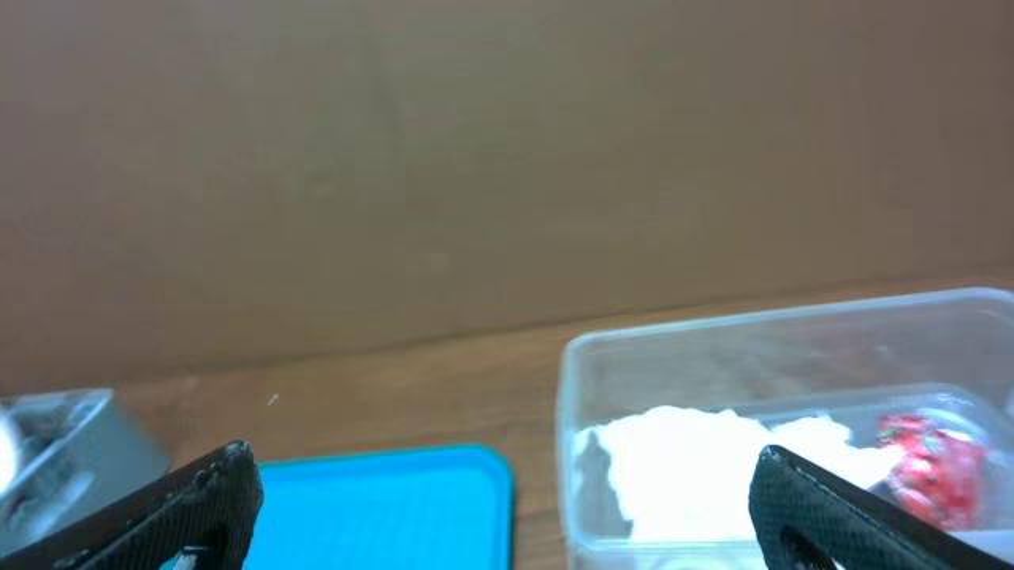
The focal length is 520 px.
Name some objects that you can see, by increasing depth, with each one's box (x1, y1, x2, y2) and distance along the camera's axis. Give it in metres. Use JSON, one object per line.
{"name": "red plastic package", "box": [878, 415, 987, 530], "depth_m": 0.335}
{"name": "clear plastic bin", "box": [558, 288, 1014, 570], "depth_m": 0.388}
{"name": "white cloth", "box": [593, 407, 900, 543], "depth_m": 0.390}
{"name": "blue tray", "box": [244, 445, 512, 570], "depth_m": 0.433}

